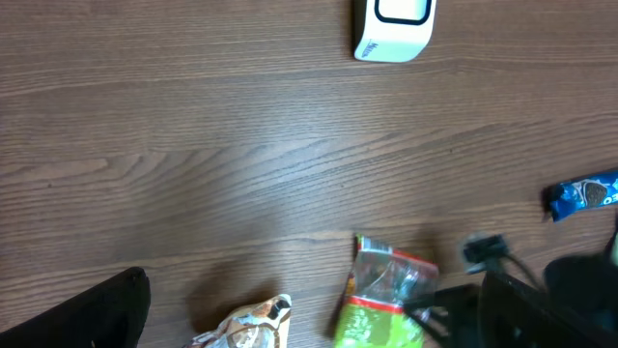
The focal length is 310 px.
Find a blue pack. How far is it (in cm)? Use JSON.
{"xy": [591, 192], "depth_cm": 46.7}
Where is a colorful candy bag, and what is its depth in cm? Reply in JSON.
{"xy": [393, 276], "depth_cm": 41.6}
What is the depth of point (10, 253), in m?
0.347
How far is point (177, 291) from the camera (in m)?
0.378
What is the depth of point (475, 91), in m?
0.472
